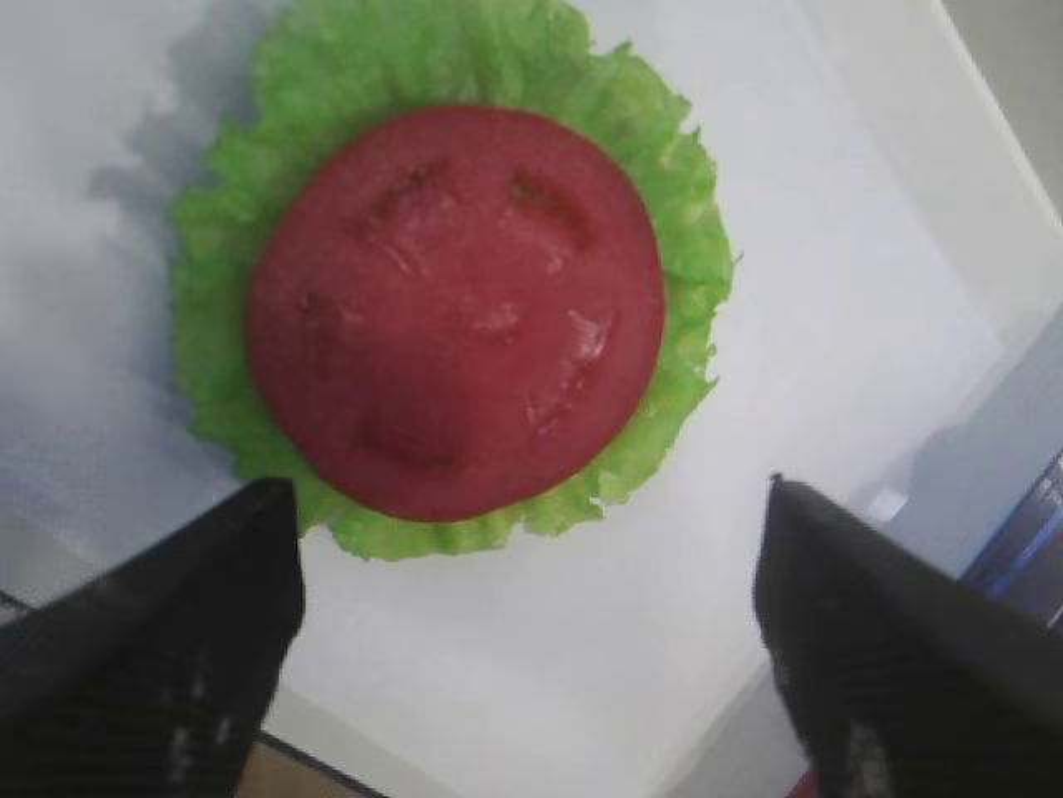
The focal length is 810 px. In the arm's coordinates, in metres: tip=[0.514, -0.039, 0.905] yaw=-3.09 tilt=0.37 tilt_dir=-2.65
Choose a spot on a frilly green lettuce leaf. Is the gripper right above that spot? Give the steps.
Frilly green lettuce leaf: pixel (216, 333)
Where the gripper would land: (462, 454)
Error right in the image ≈ -0.044 m
Error up in the image ≈ 0.025 m
Image right, in the arm's axes = (cos(yaw), sin(yaw)) = (cos(-3.09), sin(-3.09)) = (-0.999, -0.052)
Image up, in the arm's axes = (-sin(yaw), cos(yaw)) = (0.052, -0.999)
Move = error right × image right + error up × image up = -0.044 × (-0.999, -0.052) + 0.025 × (0.052, -0.999) = (0.045, -0.023) m
Goal = tip + move = (0.514, -0.039) + (0.045, -0.023) = (0.559, -0.062) m
Length of the move = √(0.045² + (-0.023)²) = 0.051 m
Lined up (within 0.02 m)? 0.051 ≥ 0.02, so no
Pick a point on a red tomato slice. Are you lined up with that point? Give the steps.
Red tomato slice: pixel (457, 308)
Where the gripper would land: (462, 454)
Error right in the image ≈ -0.002 m
Error up in the image ≈ 0.029 m
Image right, in the arm's axes = (cos(yaw), sin(yaw)) = (cos(-3.09), sin(-3.09)) = (-0.999, -0.052)
Image up, in the arm's axes = (-sin(yaw), cos(yaw)) = (0.052, -0.999)
Move = error right × image right + error up × image up = -0.002 × (-0.999, -0.052) + 0.029 × (0.052, -0.999) = (0.004, -0.029) m
Goal = tip + move = (0.514, -0.039) + (0.004, -0.029) = (0.518, -0.068) m
Length of the move = √(0.004² + (-0.029)²) = 0.029 m
Lined up (within 0.02 m)? 0.029 ≥ 0.02, so no
